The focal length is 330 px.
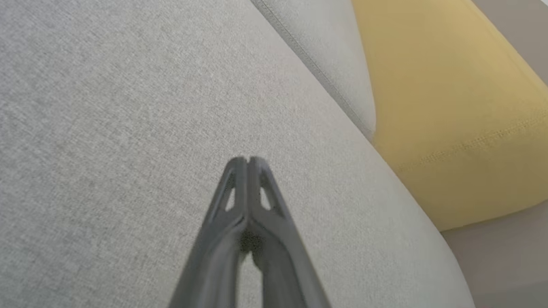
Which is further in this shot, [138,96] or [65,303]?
[138,96]

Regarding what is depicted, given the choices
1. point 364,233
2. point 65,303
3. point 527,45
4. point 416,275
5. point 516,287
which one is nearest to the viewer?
point 65,303

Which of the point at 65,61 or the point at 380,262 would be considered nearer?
the point at 65,61

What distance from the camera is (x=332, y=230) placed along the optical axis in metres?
0.299

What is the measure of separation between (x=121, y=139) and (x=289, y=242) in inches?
5.03

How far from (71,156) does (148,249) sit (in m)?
0.057

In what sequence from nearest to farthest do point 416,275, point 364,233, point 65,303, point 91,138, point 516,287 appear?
1. point 65,303
2. point 91,138
3. point 364,233
4. point 416,275
5. point 516,287

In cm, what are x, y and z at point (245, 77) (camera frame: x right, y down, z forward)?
(-2.5, -6.7, 28.7)

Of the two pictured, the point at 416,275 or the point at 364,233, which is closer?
the point at 364,233

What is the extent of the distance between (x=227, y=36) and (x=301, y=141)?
0.119 m

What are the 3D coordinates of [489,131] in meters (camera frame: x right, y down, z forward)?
(0.433, -0.046, 0.698)

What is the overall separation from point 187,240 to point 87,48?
0.387 feet

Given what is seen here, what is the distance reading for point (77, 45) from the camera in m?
0.165

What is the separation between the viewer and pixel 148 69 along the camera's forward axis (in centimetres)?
19.9

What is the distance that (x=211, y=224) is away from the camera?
77 millimetres

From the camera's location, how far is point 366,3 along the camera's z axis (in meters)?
1.306

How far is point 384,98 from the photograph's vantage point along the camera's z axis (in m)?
0.917

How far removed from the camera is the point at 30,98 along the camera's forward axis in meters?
0.138

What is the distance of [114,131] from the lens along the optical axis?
0.542 feet

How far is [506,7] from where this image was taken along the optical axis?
1277 mm

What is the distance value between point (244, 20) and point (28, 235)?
292mm

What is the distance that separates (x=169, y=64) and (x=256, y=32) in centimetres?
16.9

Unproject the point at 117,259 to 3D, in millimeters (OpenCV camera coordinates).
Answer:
(-71, 48, 147)
